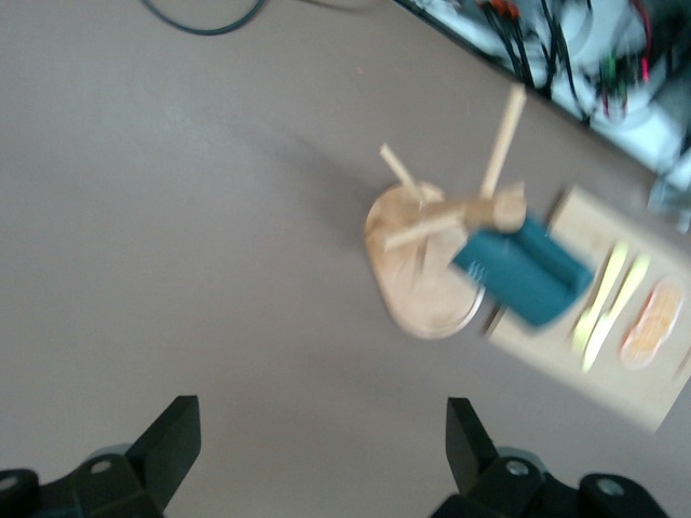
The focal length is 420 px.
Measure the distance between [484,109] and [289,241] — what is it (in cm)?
32.0

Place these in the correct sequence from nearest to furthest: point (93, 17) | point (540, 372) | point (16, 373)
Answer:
point (93, 17), point (16, 373), point (540, 372)

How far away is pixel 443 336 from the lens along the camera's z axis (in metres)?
0.590

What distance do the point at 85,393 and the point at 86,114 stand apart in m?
0.353

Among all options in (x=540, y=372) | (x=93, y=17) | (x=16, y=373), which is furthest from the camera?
(x=540, y=372)

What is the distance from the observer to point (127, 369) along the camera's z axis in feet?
1.788

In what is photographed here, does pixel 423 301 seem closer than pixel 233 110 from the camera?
No

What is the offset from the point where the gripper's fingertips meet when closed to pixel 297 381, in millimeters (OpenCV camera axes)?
(-61, 100, 413)

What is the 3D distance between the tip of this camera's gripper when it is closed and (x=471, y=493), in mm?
81

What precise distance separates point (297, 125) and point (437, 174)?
199mm

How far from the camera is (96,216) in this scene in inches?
20.44

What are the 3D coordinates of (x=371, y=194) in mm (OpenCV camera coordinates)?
(31, -93, 563)

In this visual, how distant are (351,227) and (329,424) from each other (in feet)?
0.919

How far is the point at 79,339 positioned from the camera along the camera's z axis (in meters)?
0.532

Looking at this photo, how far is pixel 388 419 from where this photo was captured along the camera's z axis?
602mm

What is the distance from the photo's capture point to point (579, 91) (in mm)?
592

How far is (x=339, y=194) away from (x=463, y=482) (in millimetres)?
463

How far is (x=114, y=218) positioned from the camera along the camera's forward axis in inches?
20.57

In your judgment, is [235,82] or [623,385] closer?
[235,82]

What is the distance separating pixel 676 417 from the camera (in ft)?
2.194

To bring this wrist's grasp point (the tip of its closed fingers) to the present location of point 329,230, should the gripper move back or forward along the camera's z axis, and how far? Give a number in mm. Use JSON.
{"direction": "forward", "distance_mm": 396}

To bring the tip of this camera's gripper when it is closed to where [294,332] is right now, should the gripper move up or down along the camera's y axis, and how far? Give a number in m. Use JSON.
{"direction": "down", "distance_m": 0.032}

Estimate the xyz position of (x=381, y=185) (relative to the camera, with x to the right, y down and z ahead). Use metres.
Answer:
(0.044, -0.106, 0.563)

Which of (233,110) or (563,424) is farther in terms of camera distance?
(563,424)

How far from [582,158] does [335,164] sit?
14.04 inches

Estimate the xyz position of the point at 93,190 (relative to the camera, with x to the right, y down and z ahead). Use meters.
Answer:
(-0.317, -0.091, 0.515)

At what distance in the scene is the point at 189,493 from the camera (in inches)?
22.62
